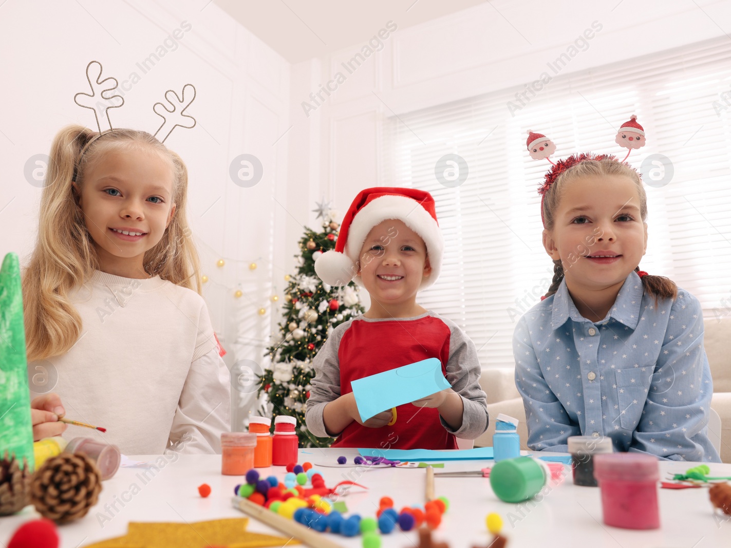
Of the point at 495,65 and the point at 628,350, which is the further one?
the point at 495,65

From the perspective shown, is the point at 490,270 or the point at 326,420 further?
the point at 490,270

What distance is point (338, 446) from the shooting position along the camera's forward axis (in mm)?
1275

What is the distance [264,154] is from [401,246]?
11.2 feet

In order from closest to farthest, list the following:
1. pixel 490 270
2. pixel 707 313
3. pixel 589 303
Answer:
pixel 589 303, pixel 707 313, pixel 490 270

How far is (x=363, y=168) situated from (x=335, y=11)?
1244mm

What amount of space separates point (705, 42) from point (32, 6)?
4.07 metres

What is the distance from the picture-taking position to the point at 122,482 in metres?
0.65

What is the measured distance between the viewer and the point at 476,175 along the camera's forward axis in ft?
13.3

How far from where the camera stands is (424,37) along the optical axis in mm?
4412

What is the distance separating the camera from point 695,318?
114cm

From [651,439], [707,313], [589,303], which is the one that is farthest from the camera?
[707,313]

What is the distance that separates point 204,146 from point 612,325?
3.33 meters

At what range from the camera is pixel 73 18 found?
295 centimetres

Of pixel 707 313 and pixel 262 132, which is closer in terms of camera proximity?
pixel 707 313

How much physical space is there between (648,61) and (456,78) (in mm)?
1336

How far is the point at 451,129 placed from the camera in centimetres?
428

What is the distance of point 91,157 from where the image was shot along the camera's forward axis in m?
1.26

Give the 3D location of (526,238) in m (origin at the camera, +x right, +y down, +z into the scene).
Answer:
(1.16, -0.26, 3.84)

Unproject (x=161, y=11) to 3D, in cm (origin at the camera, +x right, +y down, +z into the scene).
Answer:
(-140, -179, 355)

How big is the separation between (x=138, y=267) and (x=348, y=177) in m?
3.37

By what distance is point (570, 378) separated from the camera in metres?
1.18

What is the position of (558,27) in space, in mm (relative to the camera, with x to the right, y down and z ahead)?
(1417, -1817, 3923)
